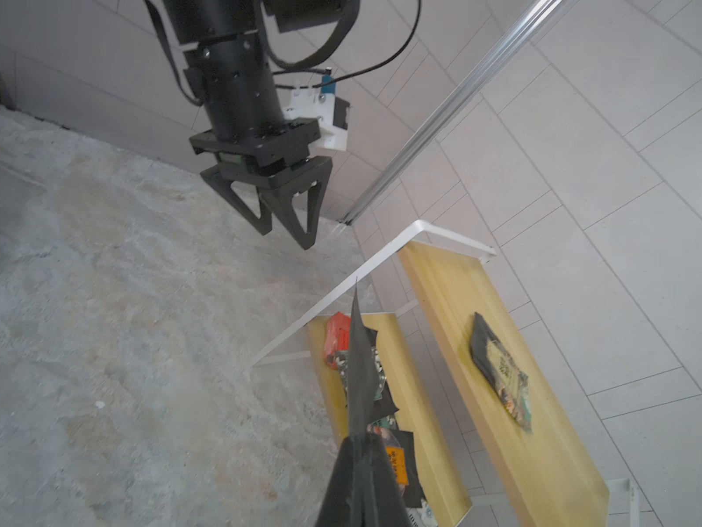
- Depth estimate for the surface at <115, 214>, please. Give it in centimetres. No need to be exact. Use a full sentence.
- The range from the camera to the surface at <115, 214> is 49 centimetres.
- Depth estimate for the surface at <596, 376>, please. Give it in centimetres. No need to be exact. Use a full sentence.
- The range from the camera to the surface at <596, 376> is 48 centimetres.
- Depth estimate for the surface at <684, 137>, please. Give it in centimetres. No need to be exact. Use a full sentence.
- The range from the camera to the surface at <684, 137> is 45 centimetres.
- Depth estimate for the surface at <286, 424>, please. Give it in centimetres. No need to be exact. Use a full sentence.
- The range from the camera to the surface at <286, 424> is 47 centimetres.
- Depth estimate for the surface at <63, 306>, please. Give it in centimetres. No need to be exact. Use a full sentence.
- The range from the camera to the surface at <63, 306> is 38 centimetres.
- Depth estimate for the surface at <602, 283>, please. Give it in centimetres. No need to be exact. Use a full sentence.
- The range from the camera to the surface at <602, 283> is 49 centimetres.
